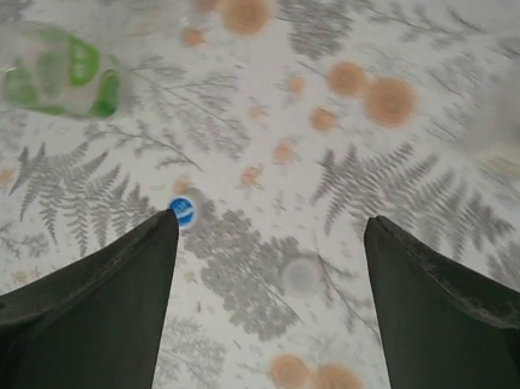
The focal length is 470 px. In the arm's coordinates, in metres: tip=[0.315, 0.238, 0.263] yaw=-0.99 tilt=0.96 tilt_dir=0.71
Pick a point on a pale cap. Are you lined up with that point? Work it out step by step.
Pale cap: pixel (303, 275)
Going straight down, the gripper lands at: (330, 207)
Gap right in the image: about -0.023 m
Gap up in the image: about -0.057 m
Image right, in the arm's axes = (cos(yaw), sin(yaw)) = (cos(-0.99), sin(-0.99)) = (0.549, -0.836)
Image up, in the arm's axes = (-sin(yaw), cos(yaw)) = (0.836, 0.549)
Move = gap right * image right + gap up * image up = -0.023 * (0.549, -0.836) + (-0.057) * (0.836, 0.549) = (-0.060, -0.012) m
Target = tip + move = (0.315, 0.238) + (-0.060, -0.012) = (0.255, 0.226) m
Distance to move = sqrt((-0.060)^2 + (-0.012)^2) = 0.061 m
Lined up (within 0.02 m)? 0.061 >= 0.02, so no
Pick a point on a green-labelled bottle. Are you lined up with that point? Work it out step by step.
Green-labelled bottle: pixel (57, 73)
Going straight down, the gripper lands at: (330, 207)
Gap right in the image: about -0.180 m
Gap up in the image: about 0.093 m
Image right, in the arm's axes = (cos(yaw), sin(yaw)) = (cos(-0.99), sin(-0.99)) = (0.549, -0.836)
Image up, in the arm's axes = (-sin(yaw), cos(yaw)) = (0.836, 0.549)
Move = gap right * image right + gap up * image up = -0.180 * (0.549, -0.836) + 0.093 * (0.836, 0.549) = (-0.021, 0.202) m
Target = tip + move = (0.315, 0.238) + (-0.021, 0.202) = (0.294, 0.440) m
Distance to move = sqrt((-0.021)^2 + 0.202^2) = 0.203 m
Lined up (within 0.02 m)? 0.203 >= 0.02, so no
